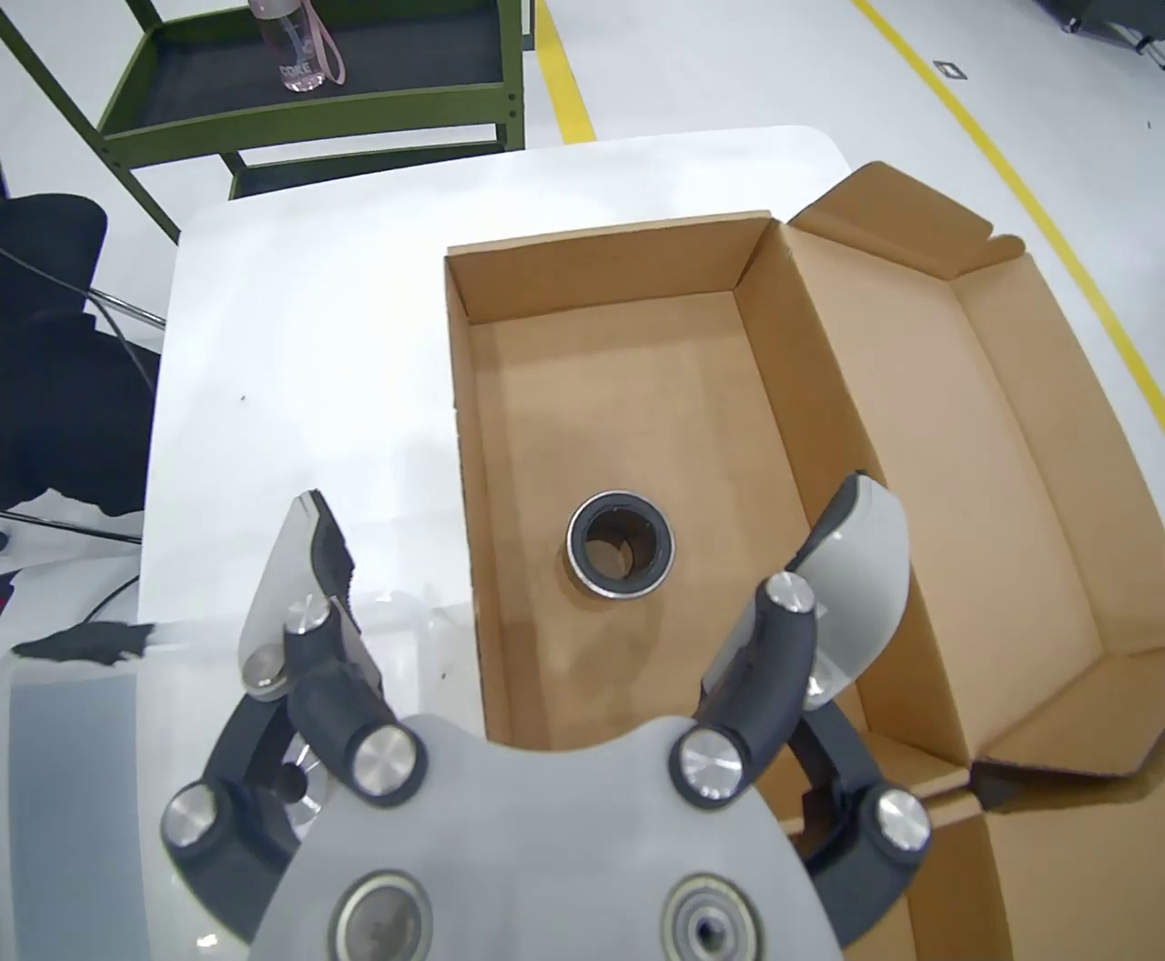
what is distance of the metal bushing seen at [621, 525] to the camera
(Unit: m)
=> 0.227 m
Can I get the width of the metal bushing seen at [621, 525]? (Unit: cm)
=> 5.1 cm
